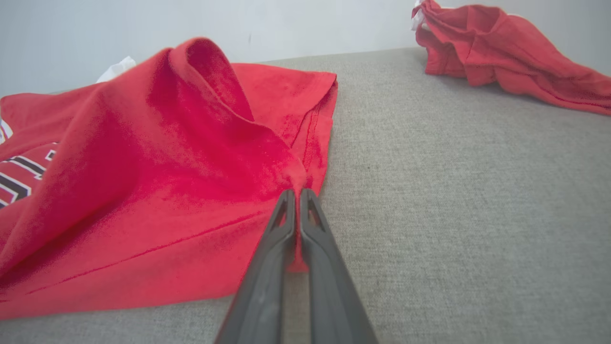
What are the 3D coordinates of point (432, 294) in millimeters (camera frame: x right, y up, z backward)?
(59, -48, -108)

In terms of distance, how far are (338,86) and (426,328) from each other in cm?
22.5

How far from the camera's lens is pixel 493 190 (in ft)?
0.462

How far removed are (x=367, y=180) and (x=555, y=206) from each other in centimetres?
10.9

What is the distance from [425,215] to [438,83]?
17.1 cm

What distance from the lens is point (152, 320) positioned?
0.112 meters

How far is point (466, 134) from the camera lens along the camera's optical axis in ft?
0.577

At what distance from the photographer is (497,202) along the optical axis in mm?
135

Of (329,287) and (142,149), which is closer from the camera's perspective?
(329,287)

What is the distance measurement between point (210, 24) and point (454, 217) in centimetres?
56.8

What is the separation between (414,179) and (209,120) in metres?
0.129

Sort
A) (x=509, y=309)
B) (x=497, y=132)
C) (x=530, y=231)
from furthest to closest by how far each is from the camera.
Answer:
(x=497, y=132) → (x=530, y=231) → (x=509, y=309)

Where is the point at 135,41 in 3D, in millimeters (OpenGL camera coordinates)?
(-370, 323, -496)

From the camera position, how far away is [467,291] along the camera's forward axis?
0.107 m

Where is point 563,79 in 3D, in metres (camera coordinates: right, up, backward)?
(0.216, 0.093, -0.184)

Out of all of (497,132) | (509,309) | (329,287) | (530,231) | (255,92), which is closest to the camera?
(329,287)

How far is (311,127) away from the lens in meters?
0.184

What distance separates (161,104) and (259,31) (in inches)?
17.72

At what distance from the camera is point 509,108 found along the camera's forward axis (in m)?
0.196

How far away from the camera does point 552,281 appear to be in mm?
106

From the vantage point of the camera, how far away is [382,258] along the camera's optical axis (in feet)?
0.394

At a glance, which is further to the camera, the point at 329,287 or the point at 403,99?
the point at 403,99
